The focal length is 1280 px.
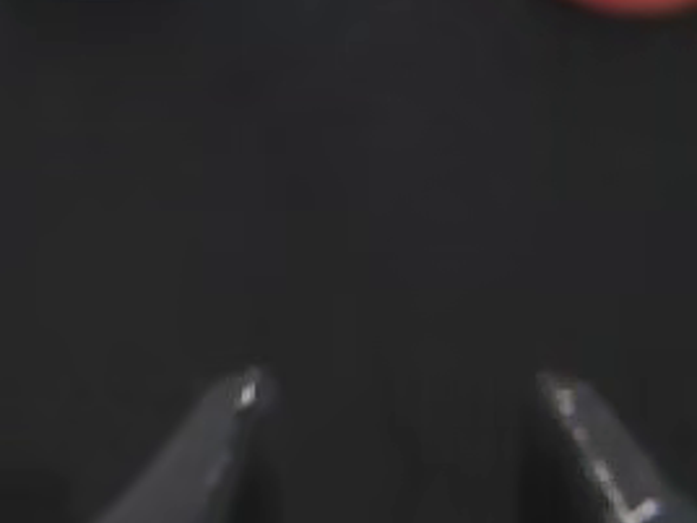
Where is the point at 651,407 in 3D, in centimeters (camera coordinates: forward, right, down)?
(37.7, 8.8, 4.2)

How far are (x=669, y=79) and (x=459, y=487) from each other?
0.545 ft

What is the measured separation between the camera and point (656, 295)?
39.5cm

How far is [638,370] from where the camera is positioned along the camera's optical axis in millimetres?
383

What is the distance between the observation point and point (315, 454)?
0.372 m

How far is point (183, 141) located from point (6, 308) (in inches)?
3.11

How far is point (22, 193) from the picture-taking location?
1.376 feet

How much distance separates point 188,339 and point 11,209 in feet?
0.252

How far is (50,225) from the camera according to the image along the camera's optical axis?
41.3 centimetres

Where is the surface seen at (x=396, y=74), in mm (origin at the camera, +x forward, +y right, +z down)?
(441, 17, -65)

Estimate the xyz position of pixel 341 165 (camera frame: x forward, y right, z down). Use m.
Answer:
(0.422, -0.002, -0.032)

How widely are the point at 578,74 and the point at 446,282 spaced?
96 millimetres

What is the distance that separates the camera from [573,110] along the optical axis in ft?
1.418

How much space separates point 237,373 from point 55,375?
0.054 meters

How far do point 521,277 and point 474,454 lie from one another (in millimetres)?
60

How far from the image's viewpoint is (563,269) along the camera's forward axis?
0.401m

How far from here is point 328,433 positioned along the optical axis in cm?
37.5

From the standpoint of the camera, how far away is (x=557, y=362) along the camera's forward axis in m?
0.384
